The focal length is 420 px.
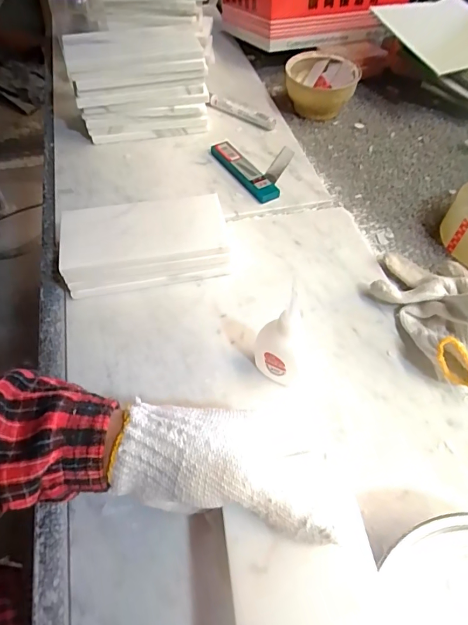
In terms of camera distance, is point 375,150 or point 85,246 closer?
point 85,246

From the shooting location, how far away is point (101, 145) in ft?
1.747

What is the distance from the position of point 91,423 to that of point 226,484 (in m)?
0.082

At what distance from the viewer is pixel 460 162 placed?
552 mm

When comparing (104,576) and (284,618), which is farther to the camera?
(104,576)

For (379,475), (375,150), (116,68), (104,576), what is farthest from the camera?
(375,150)

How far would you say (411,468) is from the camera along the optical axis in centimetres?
30.8

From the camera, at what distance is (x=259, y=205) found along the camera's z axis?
471 mm

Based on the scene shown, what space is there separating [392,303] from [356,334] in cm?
4.7

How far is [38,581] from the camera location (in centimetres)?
27.5

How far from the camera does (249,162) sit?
0.514 metres

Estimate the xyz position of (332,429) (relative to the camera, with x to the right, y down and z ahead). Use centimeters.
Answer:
(7.6, 9.0, 32.4)

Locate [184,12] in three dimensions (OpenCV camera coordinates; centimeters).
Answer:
(-6.9, -41.9, 58.9)

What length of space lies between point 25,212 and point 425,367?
61.44 inches

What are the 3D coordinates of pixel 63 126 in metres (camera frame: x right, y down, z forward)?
(-0.223, -0.243, 0.553)

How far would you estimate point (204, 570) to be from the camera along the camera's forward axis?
10.34 inches

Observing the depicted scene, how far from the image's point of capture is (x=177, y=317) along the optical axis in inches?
14.98

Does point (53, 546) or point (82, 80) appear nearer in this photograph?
point (53, 546)

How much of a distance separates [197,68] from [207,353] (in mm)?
337

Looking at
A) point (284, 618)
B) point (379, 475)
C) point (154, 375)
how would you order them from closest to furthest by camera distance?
1. point (284, 618)
2. point (379, 475)
3. point (154, 375)

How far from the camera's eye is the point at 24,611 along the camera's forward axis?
14.49 inches

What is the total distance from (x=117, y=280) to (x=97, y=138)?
0.247 meters

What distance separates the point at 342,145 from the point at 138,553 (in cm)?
51.8
